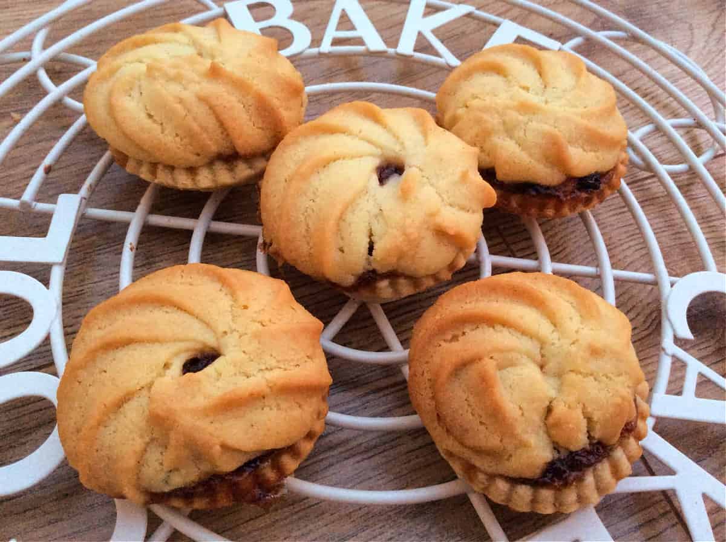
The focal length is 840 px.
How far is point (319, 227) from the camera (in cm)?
22.6
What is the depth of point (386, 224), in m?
0.23
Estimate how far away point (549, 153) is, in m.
0.24
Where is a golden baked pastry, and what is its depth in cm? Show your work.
Location: (195, 389)
Endpoints: (59, 433), (319, 346)
Span in the image = √((319 − 59)² + (433 − 346)²) = 274 px
Actual span ≈ 6.7 cm
Depth = focal length × actual span ÷ span in the image = 840 × 6.7 ÷ 274 = 20.5 cm
